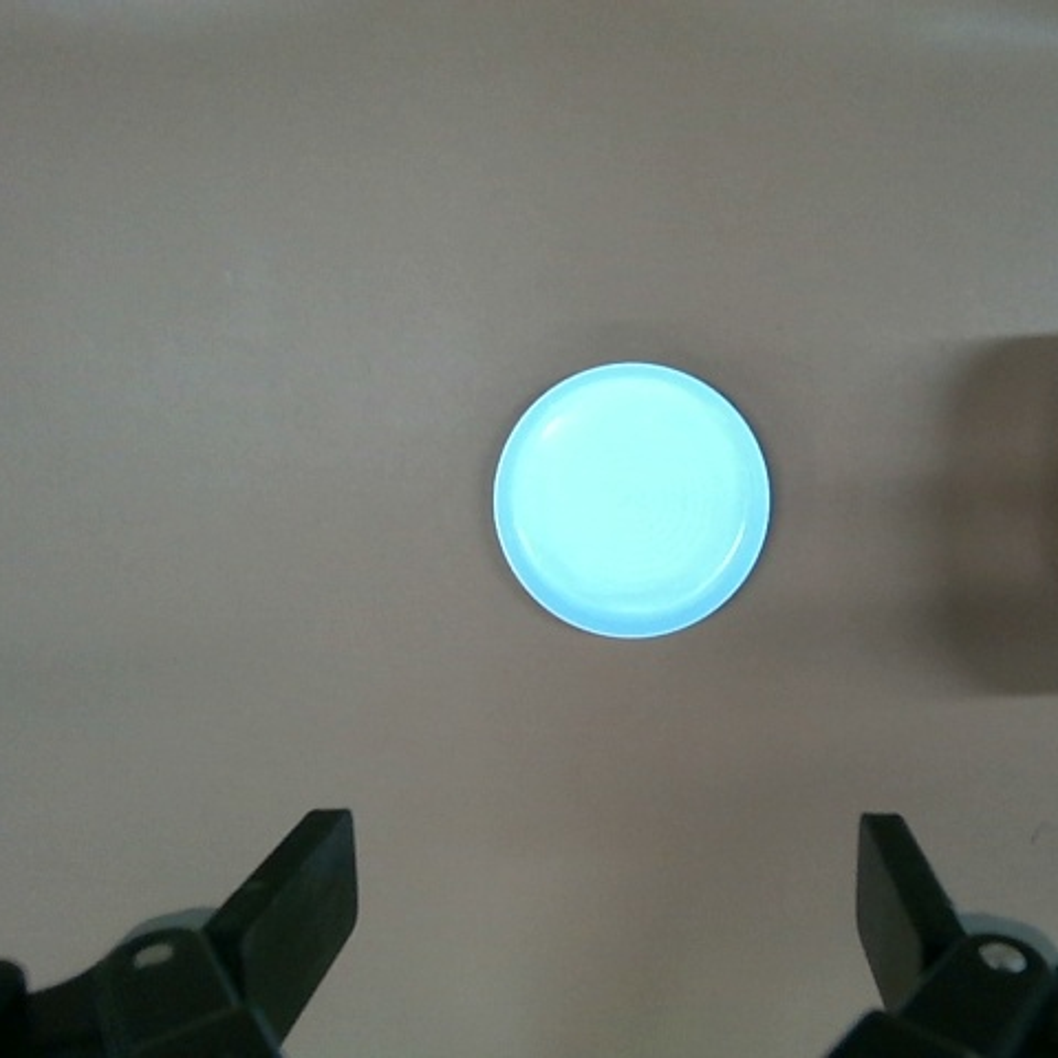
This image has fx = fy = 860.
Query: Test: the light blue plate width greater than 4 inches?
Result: Yes
